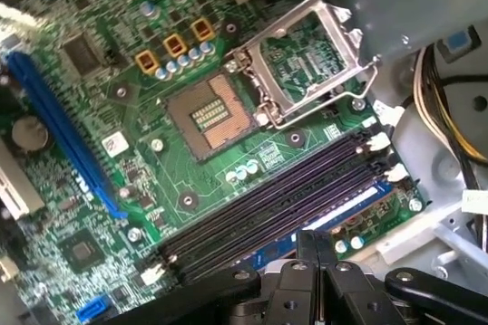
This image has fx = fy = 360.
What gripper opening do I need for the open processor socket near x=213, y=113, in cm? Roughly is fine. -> 4
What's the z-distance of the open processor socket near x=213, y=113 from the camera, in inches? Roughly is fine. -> 8
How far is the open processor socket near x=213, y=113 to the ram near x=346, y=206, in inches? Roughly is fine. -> 4
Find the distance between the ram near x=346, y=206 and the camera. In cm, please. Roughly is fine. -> 20
